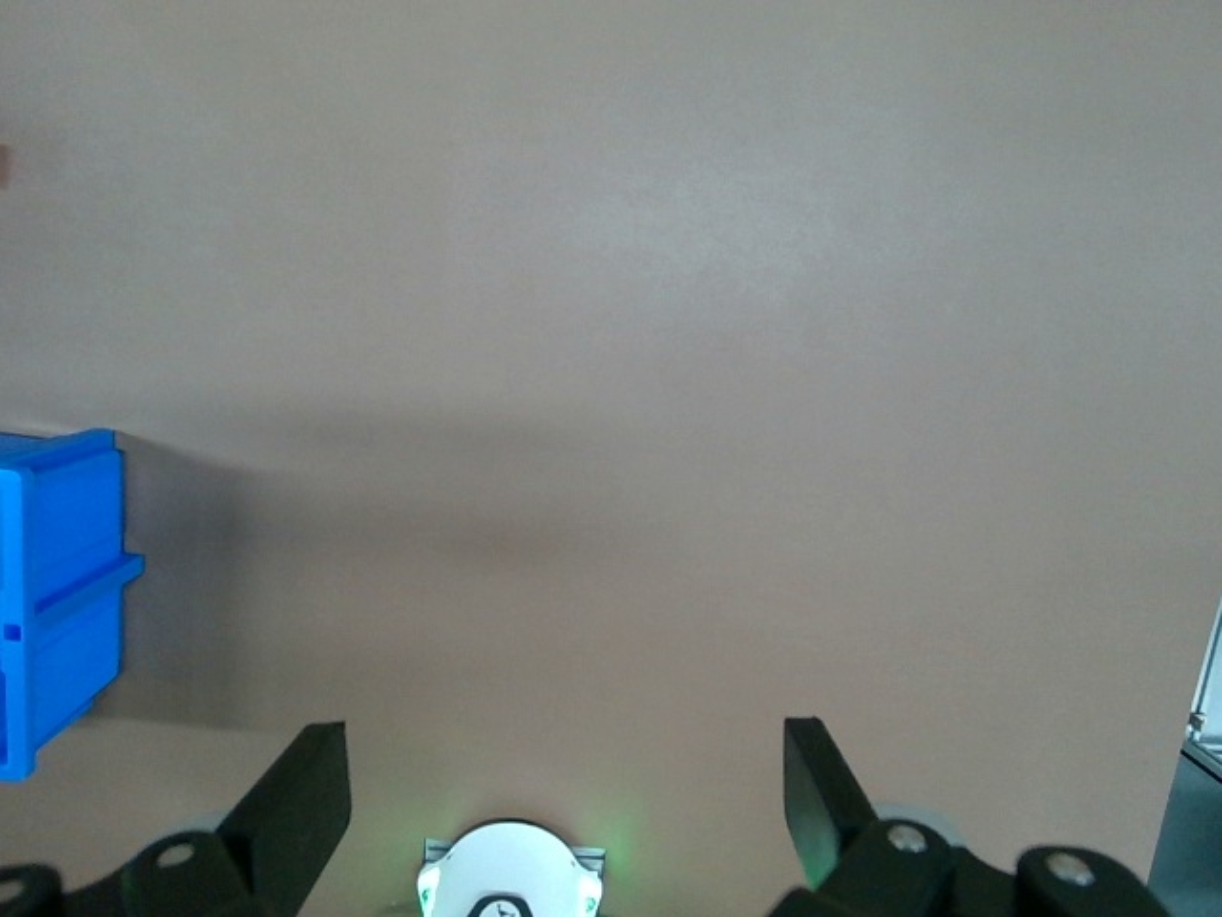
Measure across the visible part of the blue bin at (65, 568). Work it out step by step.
Actual span ≈ 24.2 cm
Edge pixels: (71, 436), (71, 721)
Apparent span = 721 - 436 = 285 px
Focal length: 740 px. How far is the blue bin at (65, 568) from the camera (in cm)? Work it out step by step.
Distance = focal length · actual span / apparent span = 740 · 24.2 / 285 = 62.8 cm
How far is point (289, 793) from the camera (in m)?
0.122
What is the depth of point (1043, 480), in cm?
68.3
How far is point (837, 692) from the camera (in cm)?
72.5
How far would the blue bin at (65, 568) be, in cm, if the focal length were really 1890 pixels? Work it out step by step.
Distance = focal length · actual span / apparent span = 1890 · 24.2 / 285 = 160.5 cm
